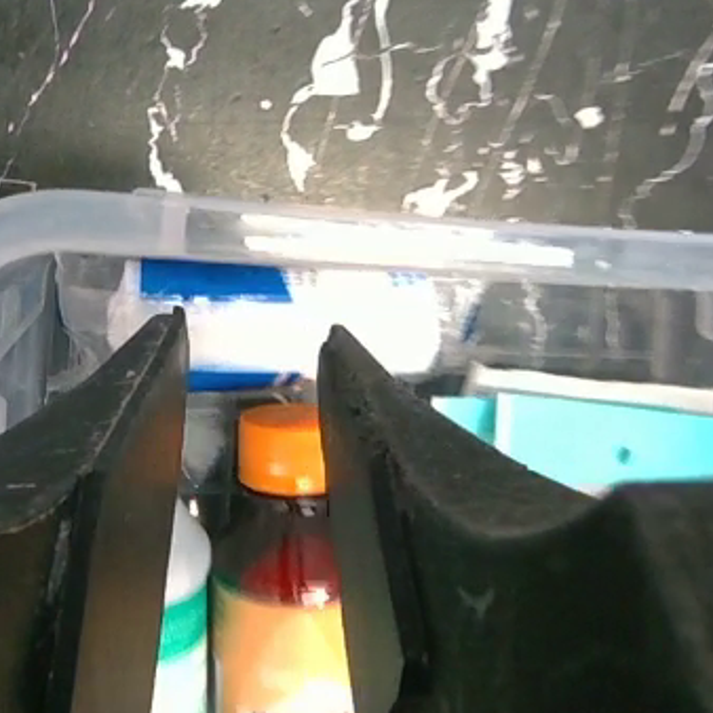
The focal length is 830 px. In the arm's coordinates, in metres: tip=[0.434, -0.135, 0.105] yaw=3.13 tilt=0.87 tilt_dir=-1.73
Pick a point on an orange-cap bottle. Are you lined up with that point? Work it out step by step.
Orange-cap bottle: at (281, 661)
Where the gripper would land if it went straight down: (217, 310)
Error right in the image: about 0.015 m
Error up in the image: about -0.086 m
Image right, in the arm's axes = (cos(yaw), sin(yaw)) = (cos(3.13), sin(3.13)) = (-1.000, 0.012)
Image up, in the arm's axes = (-sin(yaw), cos(yaw)) = (-0.012, -1.000)
Move = error right * image right + error up * image up = 0.015 * (-1.000, 0.012) + (-0.086) * (-0.012, -1.000) = (-0.014, 0.086) m
Goal = tip + move = (0.434, -0.135) + (-0.014, 0.086) = (0.420, -0.049) m
Distance to move = sqrt((-0.014)^2 + 0.086^2) = 0.087 m
Lined up (within 0.02 m)? 0.087 >= 0.02, so no
